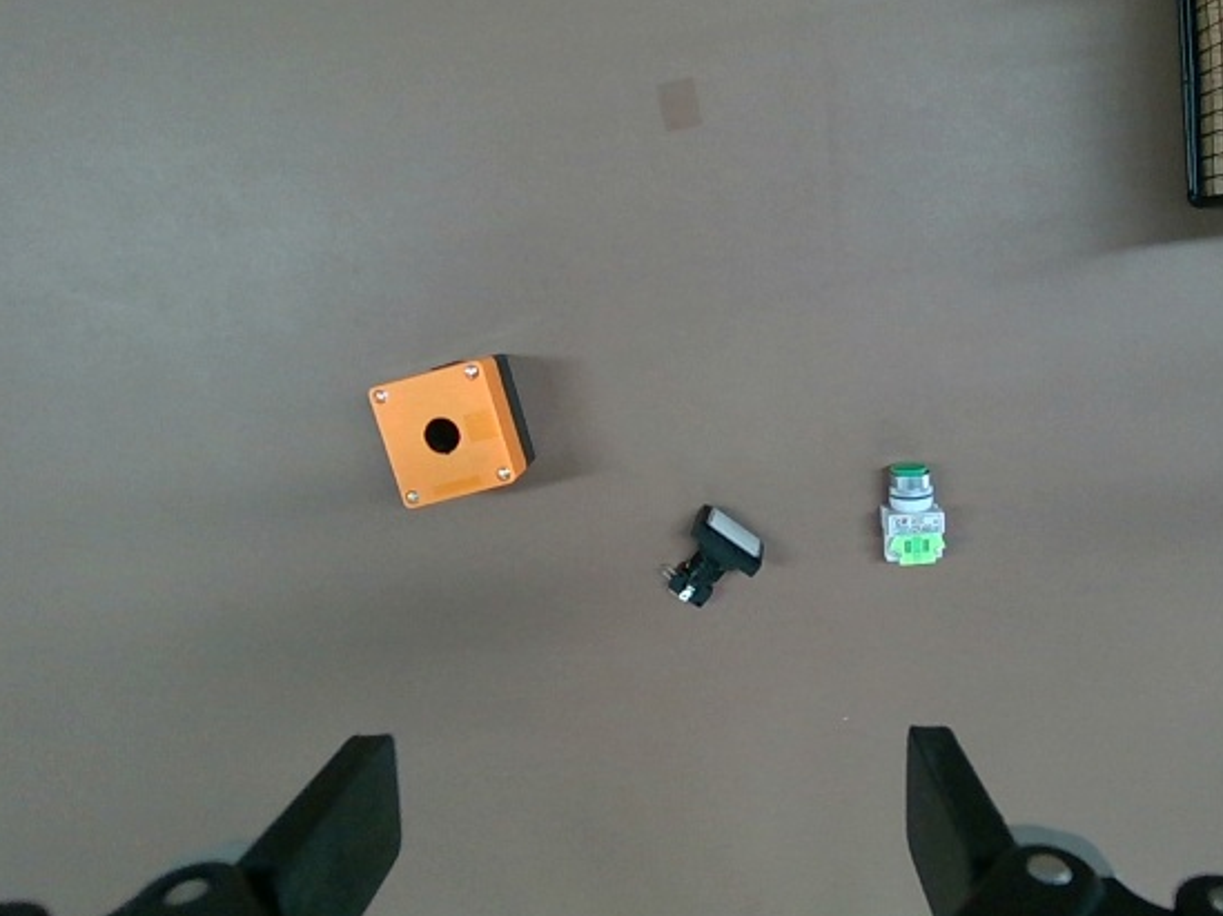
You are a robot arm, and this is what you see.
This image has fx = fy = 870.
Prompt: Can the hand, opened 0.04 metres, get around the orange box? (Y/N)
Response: N

